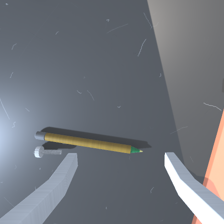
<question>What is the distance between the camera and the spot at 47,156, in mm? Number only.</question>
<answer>194</answer>
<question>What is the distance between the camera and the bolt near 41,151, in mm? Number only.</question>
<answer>184</answer>
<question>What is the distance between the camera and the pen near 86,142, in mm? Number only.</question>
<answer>175</answer>
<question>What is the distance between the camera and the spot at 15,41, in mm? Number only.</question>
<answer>163</answer>
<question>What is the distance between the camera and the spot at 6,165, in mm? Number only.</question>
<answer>203</answer>
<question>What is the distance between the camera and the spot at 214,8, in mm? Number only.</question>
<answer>136</answer>
